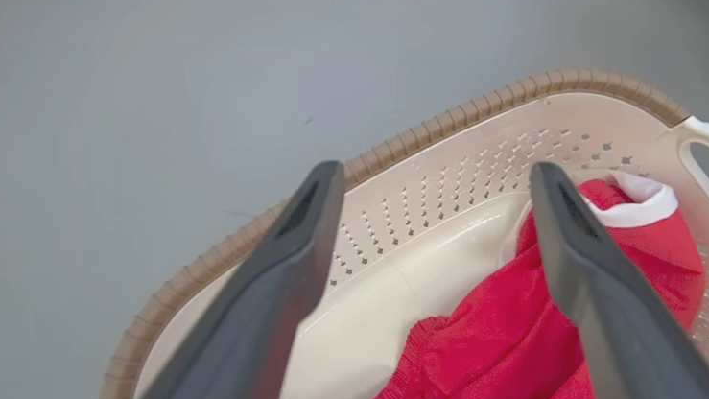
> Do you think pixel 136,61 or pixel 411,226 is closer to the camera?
pixel 411,226
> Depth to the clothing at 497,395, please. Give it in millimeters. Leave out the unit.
279
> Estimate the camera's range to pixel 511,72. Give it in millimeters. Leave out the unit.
368
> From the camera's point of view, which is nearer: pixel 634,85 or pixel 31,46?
pixel 634,85
